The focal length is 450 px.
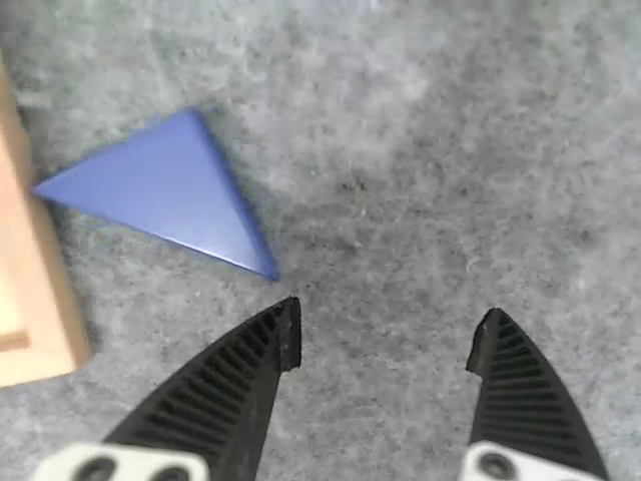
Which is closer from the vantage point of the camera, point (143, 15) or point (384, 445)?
point (143, 15)

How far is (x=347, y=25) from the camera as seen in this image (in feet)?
0.392

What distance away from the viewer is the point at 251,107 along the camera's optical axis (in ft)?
0.403

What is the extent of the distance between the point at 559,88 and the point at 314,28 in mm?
68

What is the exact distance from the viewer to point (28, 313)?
12.1 cm

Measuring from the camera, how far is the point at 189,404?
9.0 centimetres

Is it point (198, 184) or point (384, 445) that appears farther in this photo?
point (384, 445)

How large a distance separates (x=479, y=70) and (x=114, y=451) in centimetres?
12.0

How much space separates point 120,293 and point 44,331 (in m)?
0.021

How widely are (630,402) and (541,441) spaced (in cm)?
8.7

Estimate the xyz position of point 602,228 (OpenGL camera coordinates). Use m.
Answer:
(0.082, 0.002, -0.131)

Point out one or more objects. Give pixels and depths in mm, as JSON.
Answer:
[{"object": "blue triangle", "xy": [164, 190], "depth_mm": 119}]

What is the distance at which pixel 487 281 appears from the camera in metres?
0.132

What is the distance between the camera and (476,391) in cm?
13.8

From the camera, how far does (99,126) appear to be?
124 millimetres

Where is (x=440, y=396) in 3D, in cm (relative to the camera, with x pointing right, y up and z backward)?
(3.8, -4.8, -13.8)

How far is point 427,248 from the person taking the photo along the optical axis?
0.130 meters
